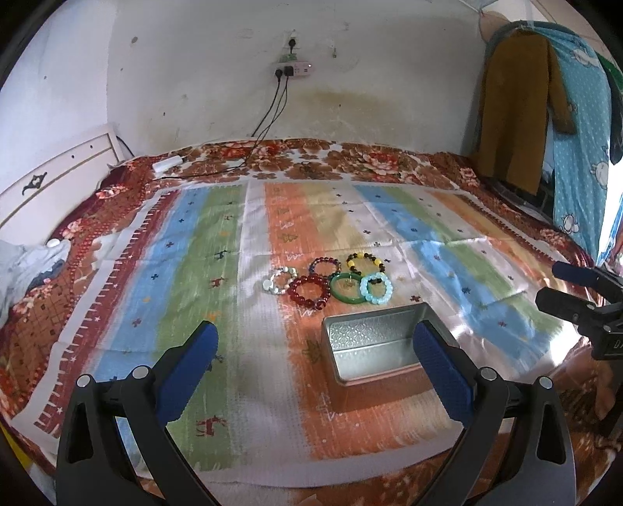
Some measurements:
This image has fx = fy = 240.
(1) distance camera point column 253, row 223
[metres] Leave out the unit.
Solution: 0.571
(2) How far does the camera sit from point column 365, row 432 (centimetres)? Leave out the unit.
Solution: 20.7
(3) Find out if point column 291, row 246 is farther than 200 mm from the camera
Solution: Yes.
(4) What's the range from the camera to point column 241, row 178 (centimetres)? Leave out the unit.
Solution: 81.4
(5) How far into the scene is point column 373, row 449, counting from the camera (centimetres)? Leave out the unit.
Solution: 18.9
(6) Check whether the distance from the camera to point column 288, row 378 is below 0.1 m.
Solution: No.
